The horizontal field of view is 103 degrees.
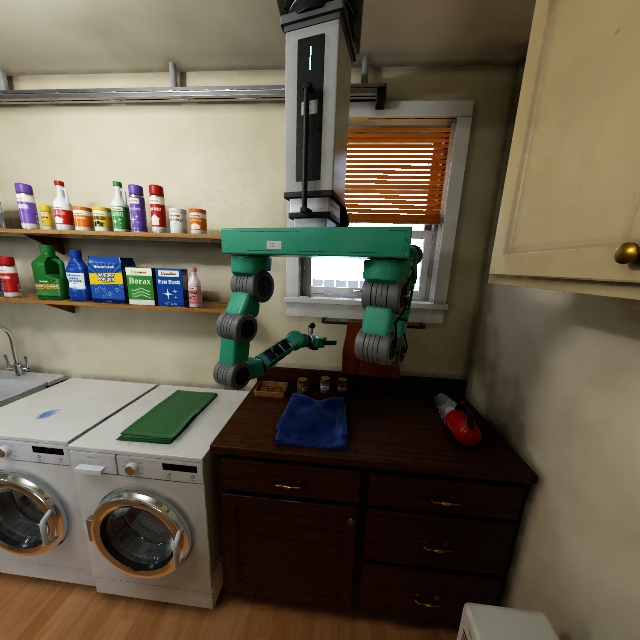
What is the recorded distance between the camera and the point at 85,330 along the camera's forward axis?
1.63 meters

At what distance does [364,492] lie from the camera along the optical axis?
1030 millimetres

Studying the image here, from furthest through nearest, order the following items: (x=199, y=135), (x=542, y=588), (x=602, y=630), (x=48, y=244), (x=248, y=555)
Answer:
(x=48, y=244)
(x=199, y=135)
(x=248, y=555)
(x=542, y=588)
(x=602, y=630)

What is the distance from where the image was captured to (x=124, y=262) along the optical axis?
1.31 m

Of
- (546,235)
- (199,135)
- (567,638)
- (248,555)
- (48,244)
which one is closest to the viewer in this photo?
(546,235)

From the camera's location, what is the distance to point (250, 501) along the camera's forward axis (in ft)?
3.50

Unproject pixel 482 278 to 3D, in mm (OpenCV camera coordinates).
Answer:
(872, -223, 1359)

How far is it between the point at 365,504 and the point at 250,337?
83.5 centimetres

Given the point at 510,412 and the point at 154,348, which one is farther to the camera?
the point at 154,348

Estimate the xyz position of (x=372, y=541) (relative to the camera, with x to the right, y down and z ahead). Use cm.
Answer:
(21.8, 92.2, 105.3)

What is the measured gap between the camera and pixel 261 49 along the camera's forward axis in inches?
44.49

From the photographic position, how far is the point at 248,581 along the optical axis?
1172 millimetres

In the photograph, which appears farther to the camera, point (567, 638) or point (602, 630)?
point (567, 638)

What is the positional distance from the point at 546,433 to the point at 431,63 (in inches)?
64.62

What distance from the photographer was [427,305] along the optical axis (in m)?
1.38

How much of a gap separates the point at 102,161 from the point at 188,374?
1.30 m

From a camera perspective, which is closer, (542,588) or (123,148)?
(542,588)

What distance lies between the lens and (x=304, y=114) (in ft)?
2.18

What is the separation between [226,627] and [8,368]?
6.554 feet

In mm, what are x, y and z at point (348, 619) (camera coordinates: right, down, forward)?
(135, 1419, 1199)

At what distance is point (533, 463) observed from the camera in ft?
3.13

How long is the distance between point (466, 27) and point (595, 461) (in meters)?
1.59

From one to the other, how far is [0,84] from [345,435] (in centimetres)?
245.5
